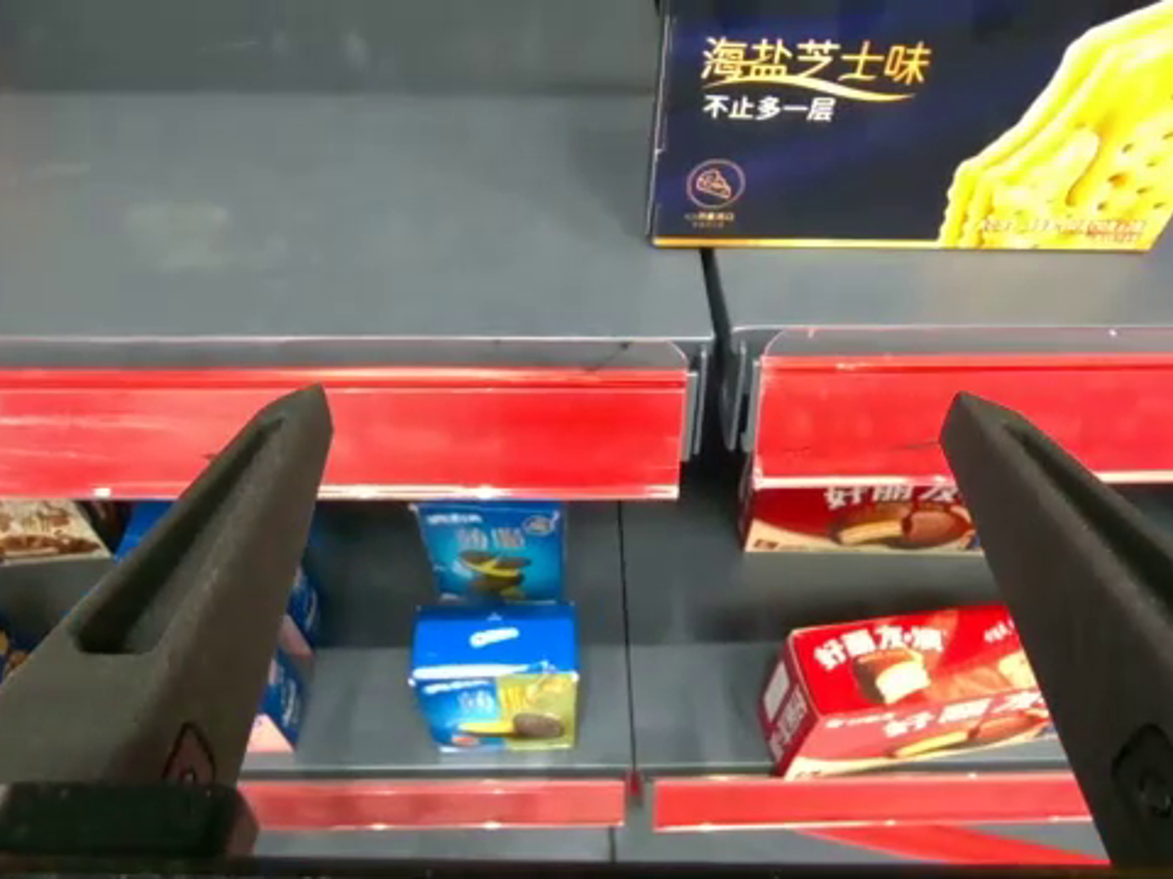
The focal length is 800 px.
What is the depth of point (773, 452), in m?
0.27
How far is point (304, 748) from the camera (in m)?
0.56
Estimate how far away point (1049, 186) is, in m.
0.27
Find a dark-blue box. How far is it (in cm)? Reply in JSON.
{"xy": [494, 658], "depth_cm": 49.5}
